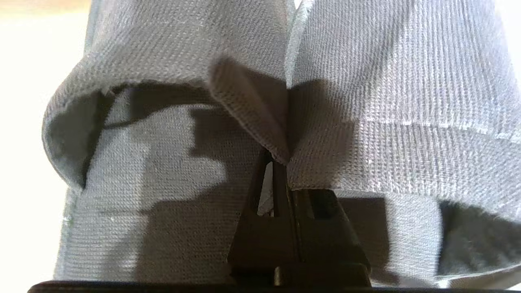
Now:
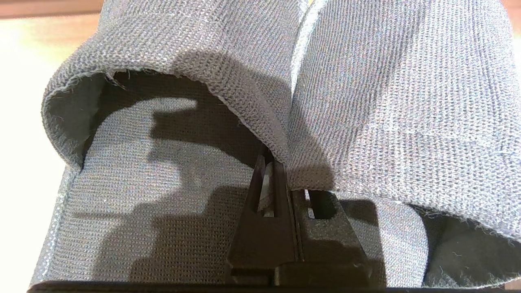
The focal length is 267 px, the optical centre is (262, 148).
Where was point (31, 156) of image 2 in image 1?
[13, 133]
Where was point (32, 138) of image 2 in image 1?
[6, 112]
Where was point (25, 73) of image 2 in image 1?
out of view
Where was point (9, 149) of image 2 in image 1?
out of view
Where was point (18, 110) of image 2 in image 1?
out of view
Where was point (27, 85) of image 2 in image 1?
out of view
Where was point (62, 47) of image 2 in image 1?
out of view
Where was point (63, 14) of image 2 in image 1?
out of view
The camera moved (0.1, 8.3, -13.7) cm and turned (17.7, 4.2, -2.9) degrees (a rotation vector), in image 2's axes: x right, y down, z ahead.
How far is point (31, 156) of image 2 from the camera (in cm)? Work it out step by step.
In image 1: (13, 133)
Lens distortion: small
Without the rotation = (13, 133) rotated by (-17.7, -4.2, 2.9) degrees = (-34, 204)
Parallax in x = -34 - 31 = -65 px
Pixels from centre = -34 - 262 = -296 px
Depth = (focal length × move right - pixels from centre × move ahead) / parallax = (267 × 0.1 - (-296) × (-13.7)) / (-65) = (26.7 - 4055.2) / (-65) = -4028.5 / (-65) = 62.0 cm
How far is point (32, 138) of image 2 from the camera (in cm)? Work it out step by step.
In image 1: (6, 112)
Lens distortion: small
Without the rotation = (6, 112) rotated by (-17.7, -4.2, 2.9) degrees = (-34, 181)
Parallax in x = -34 - 32 = -66 px
Pixels from centre = -34 - 262 = -296 px
Depth = (focal length × move right - pixels from centre × move ahead) / parallax = (267 × 0.1 - (-296) × (-13.7)) / (-66) = (26.7 - 4055.2) / (-66) = -4028.5 / (-66) = 61.0 cm
